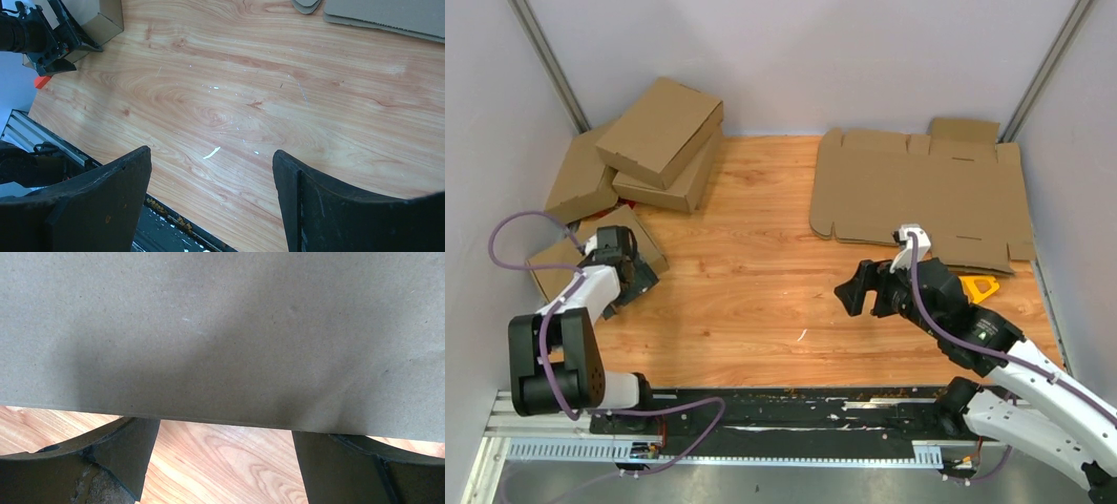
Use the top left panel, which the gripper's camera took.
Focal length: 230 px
Is the separation between the box seen at (107, 16) and the tool tip below 0.2 m? Yes or no?
no
